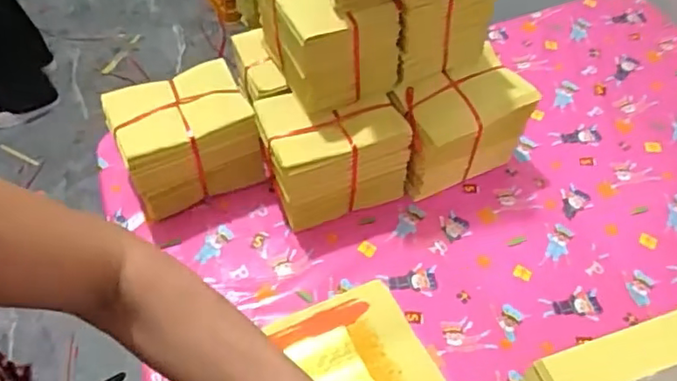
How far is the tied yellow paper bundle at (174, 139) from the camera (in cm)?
78.3
